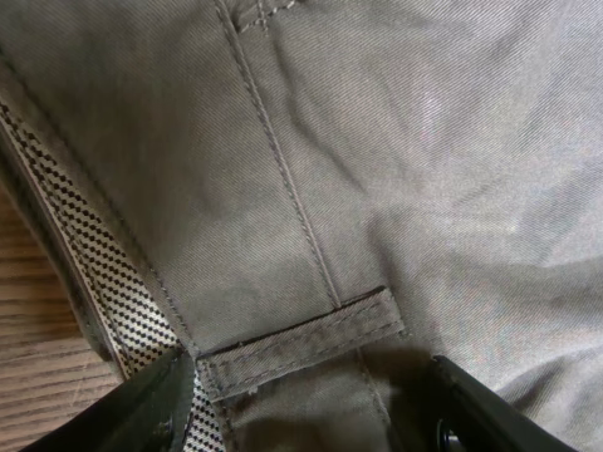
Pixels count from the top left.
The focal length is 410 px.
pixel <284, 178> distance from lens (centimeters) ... 9.3
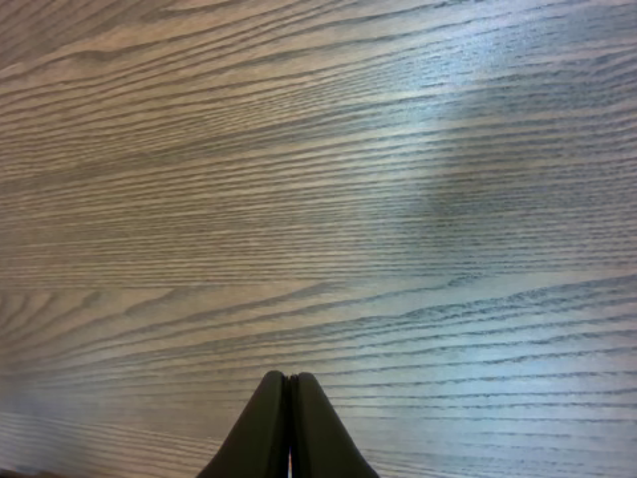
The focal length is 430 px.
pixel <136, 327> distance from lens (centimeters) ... 30.6
